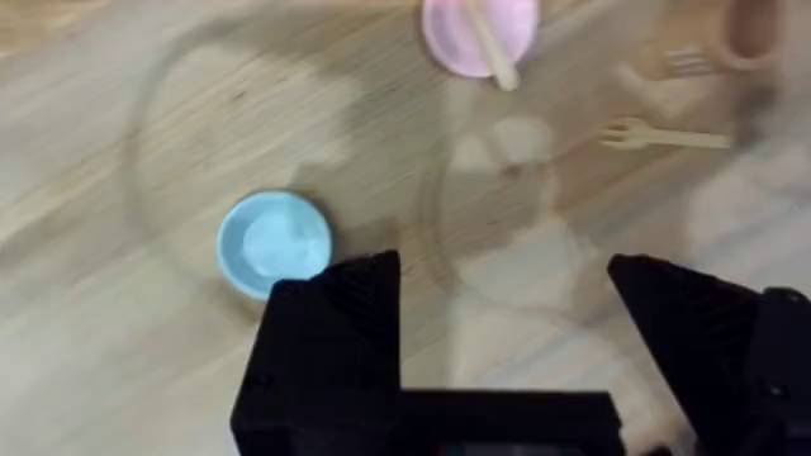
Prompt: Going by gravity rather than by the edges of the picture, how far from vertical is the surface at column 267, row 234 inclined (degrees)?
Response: 89

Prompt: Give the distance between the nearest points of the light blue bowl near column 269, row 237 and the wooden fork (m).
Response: 0.224

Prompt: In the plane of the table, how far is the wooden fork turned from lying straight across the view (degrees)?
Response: 0

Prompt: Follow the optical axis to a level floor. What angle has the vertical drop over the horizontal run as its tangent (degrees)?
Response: 73

